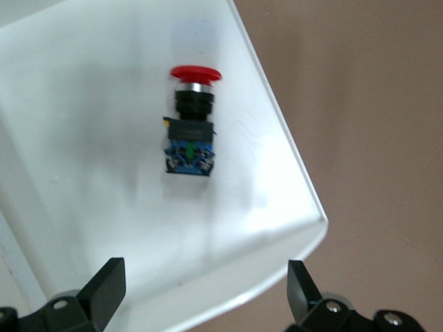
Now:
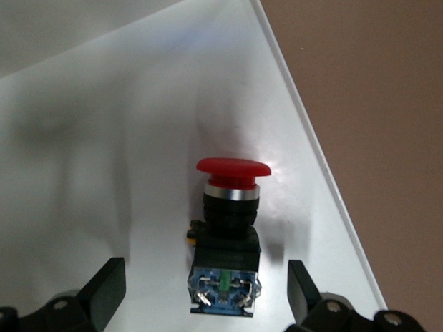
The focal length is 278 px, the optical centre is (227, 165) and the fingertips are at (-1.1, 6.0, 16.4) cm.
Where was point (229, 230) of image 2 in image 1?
[192, 114]
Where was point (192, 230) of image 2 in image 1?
[167, 116]
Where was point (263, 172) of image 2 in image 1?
[216, 76]
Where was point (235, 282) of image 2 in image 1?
[197, 152]
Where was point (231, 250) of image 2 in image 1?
[194, 127]
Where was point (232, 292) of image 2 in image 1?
[195, 158]
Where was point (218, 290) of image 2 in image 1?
[185, 158]
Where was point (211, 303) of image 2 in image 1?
[180, 166]
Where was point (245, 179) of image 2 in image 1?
[203, 78]
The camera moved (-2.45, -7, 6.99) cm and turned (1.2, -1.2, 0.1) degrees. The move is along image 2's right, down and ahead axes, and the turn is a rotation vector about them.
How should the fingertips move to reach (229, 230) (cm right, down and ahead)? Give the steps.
Same point in image 1: (192, 114)
Lens distortion: small
Corrected for the turn = (192, 114) rotated by (-1.2, 1.2, -0.1) degrees = (198, 120)
Parallax in y = 120 - 230 = -110 px
Pixels from centre = 120 - 165 = -45 px
Depth = (focal length * move down - pixels from centre * move ahead) / parallax = (278 * (-7) - (-45) * 6.99) / (-110) = (-1946 - (-314.55)) / (-110) = -1631.45 / (-110) = 14.8 cm
Right of the camera = (x - centre x) * depth / focal length = (229 - 227) * 14.8 / 278 = 0.1 cm
Down from the camera = (y - centre y) * depth / focal length = (230 - 165) * 14.8 / 278 = 3.5 cm
From the fingertips = (right, down, depth) - fingertips = (0.1, 3.5, 14.8) - (-1.1, 6.0, 16.4) = (1.2, -2.5, -1.6) cm
Between the fingers? no
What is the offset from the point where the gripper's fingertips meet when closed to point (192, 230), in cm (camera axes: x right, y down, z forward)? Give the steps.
Same point in image 1: (167, 116)
Lens distortion: small
Corrected for the turn = (167, 116) rotated by (-1.2, 1.2, -0.1) degrees = (173, 122)
Parallax in y = 122 - 230 = -108 px
Pixels from centre = 122 - 165 = -43 px
Depth = (focal length * move down - pixels from centre * move ahead) / parallax = (278 * (-7) - (-43) * 6.99) / (-108) = (-1946 - (-300.57)) / (-108) = -1645.43 / (-108) = 15.2 cm
Right of the camera = (x - centre x) * depth / focal length = (192 - 227) * 15.2 / 278 = -1.9 cm
Down from the camera = (y - centre y) * depth / focal length = (230 - 165) * 15.2 / 278 = 3.6 cm
From the fingertips = (right, down, depth) - fingertips = (-1.9, 3.6, 15.2) - (-1.1, 6.0, 16.4) = (-0.8, -2.4, -1.2) cm
Between the fingers? no
